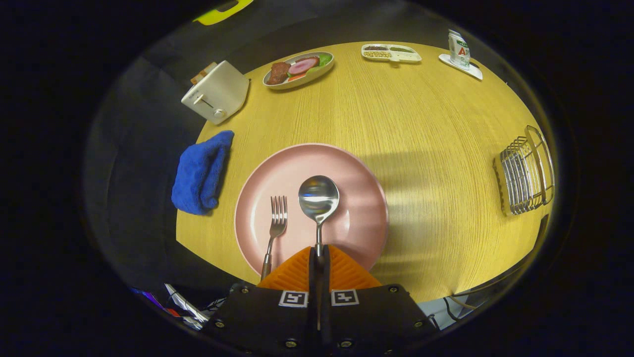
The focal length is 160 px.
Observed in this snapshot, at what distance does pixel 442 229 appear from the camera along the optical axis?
5.77 inches
